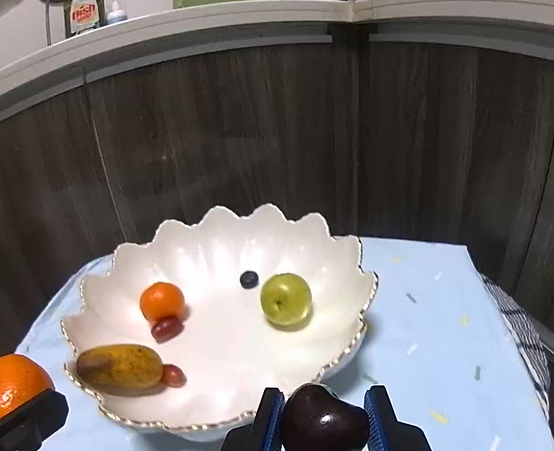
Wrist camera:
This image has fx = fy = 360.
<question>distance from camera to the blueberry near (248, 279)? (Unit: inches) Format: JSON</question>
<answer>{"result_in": 15.0}</answer>
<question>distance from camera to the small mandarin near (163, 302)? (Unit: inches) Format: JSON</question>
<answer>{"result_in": 12.8}</answer>
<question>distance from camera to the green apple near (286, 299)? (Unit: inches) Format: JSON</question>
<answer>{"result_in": 12.0}</answer>
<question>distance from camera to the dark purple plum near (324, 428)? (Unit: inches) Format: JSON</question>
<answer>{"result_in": 3.5}</answer>
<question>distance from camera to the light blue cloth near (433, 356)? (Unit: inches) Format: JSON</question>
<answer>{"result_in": 10.7}</answer>
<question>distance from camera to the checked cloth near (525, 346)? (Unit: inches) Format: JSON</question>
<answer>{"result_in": 10.4}</answer>
